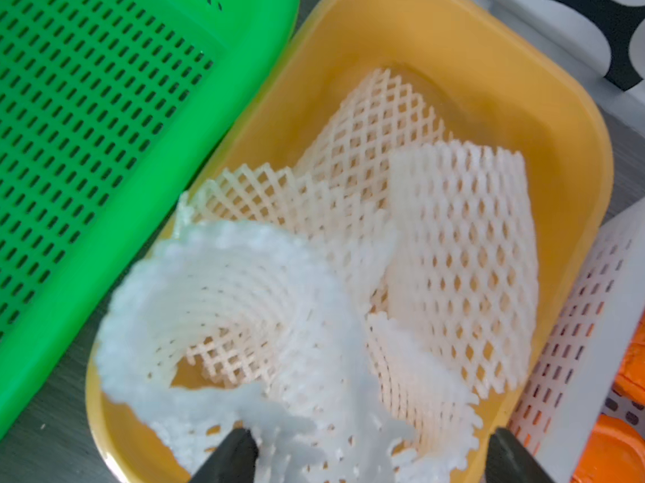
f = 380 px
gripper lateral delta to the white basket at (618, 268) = 3.6 inches right.
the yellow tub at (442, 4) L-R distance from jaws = 1.2 inches right.
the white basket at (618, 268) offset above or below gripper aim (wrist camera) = 0.4 inches up.
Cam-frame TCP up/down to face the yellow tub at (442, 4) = Up.
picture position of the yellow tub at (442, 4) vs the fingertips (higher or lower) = Higher.
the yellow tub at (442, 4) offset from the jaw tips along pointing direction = 6.0 inches.
